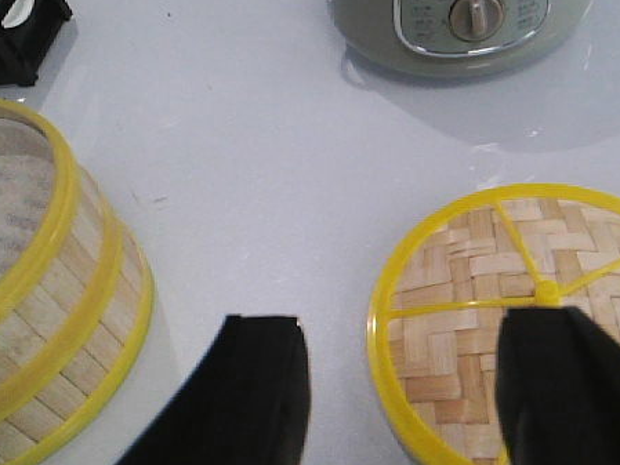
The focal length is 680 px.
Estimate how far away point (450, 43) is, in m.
0.527
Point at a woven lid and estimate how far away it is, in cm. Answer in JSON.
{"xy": [518, 246], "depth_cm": 43.5}
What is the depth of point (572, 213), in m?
0.458
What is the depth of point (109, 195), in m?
0.552
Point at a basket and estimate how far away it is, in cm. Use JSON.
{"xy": [49, 335], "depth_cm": 37.7}
